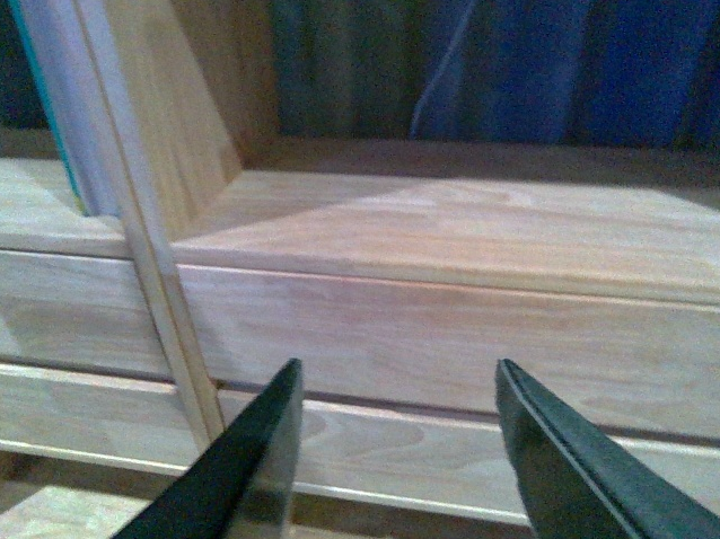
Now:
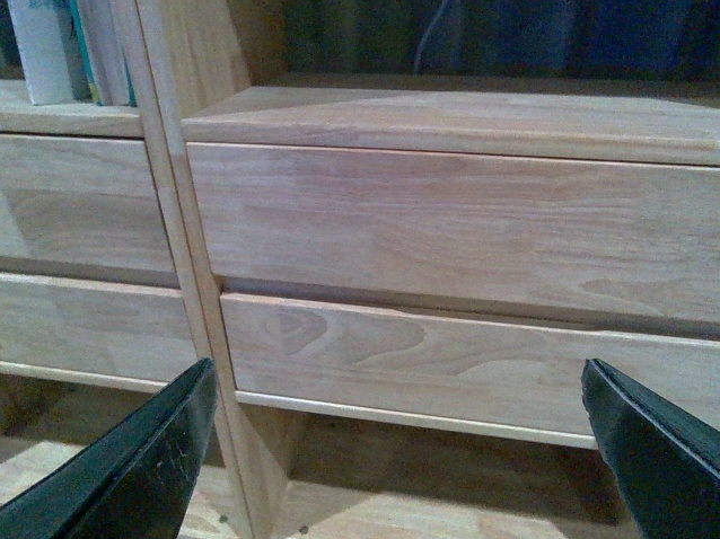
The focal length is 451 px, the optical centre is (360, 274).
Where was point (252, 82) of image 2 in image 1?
[243, 166]
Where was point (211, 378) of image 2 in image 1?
on the gripper
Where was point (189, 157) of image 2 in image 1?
[180, 277]
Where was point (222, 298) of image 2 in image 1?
[220, 397]
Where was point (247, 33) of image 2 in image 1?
[237, 120]
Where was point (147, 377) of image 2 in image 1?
[146, 458]
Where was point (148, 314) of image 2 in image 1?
[145, 406]
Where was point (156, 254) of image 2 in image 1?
[150, 358]
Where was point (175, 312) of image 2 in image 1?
[172, 406]
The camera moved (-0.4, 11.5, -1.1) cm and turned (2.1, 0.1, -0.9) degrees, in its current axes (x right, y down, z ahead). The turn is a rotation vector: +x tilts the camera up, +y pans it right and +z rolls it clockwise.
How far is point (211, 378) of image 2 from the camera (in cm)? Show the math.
Same point in image 1: it moves with the camera, so can't triangulate
Depth by eye ≈ 9.8 cm
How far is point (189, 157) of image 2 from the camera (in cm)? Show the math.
Same point in image 1: (180, 277)
Lens distortion: small
Without the rotation = (180, 277) rotated by (-2.1, -0.1, 0.9) degrees = (179, 291)
Disparity in y = 291 - 157 = 134 px
Pixels from centre = 291 - 274 = 17 px
Depth = (focal length · move down - pixels from centre · move ahead) / disparity = (451 · 11.5 - 17 · (-1.1)) / 134 = (5186.5 - (-18.7)) / 134 = 5205.2 / 134 = 38.8 cm
